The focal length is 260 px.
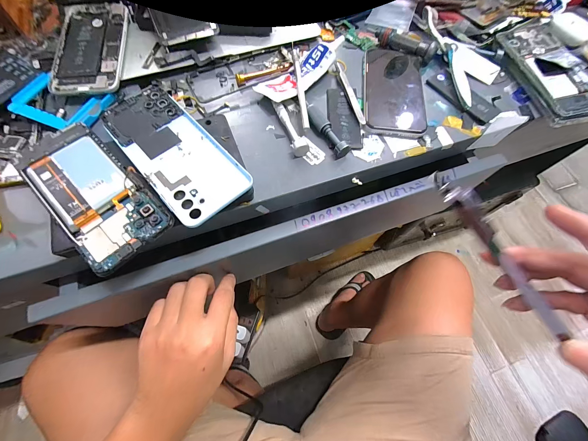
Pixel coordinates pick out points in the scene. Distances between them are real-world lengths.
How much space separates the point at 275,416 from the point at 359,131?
47.7 cm

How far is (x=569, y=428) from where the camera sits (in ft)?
0.954

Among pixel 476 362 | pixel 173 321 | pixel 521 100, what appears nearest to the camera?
pixel 173 321

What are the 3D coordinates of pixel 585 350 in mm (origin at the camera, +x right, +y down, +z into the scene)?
(165, 74, 146)

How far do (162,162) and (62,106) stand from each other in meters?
0.164

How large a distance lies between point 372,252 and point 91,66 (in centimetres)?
94.5

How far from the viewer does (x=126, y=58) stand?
31.6 centimetres

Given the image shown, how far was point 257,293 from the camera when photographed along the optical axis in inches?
28.07

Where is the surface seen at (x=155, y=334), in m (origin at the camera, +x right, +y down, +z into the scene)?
(-0.137, 0.113, 0.255)

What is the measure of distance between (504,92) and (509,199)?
59.1 cm

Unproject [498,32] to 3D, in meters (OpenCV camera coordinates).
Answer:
(0.302, -0.277, 0.380)

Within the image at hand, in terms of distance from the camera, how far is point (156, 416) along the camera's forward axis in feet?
0.775

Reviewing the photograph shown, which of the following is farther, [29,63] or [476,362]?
[476,362]

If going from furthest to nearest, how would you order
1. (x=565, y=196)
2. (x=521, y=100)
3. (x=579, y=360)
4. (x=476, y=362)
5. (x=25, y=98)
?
(x=565, y=196) > (x=476, y=362) > (x=521, y=100) > (x=25, y=98) > (x=579, y=360)

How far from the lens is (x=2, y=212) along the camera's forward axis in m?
0.243

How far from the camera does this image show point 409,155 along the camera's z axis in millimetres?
304

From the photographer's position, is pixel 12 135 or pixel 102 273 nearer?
pixel 102 273

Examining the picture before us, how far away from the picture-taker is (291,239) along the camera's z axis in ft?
2.540

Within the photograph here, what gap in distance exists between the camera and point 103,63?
30.6 centimetres

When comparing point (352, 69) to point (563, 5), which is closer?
point (352, 69)

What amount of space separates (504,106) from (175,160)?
41.1cm

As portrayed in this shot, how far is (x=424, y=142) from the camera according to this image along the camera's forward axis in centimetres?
30.8

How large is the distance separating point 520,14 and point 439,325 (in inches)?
19.57
